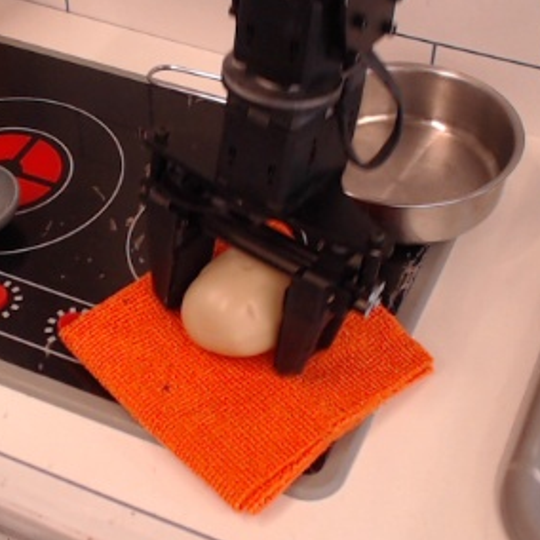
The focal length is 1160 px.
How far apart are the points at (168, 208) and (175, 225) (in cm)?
0.8
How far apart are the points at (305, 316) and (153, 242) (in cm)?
6.8
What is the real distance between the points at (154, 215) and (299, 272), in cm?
6.2
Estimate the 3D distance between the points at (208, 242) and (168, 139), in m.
0.05
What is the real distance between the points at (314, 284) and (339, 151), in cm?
5.1
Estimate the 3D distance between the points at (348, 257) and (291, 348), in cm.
4.2
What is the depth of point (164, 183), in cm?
42.1
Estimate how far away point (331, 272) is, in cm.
39.0
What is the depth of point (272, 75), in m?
0.36
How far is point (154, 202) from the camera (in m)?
0.42
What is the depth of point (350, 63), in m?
0.36
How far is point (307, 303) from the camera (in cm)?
39.5
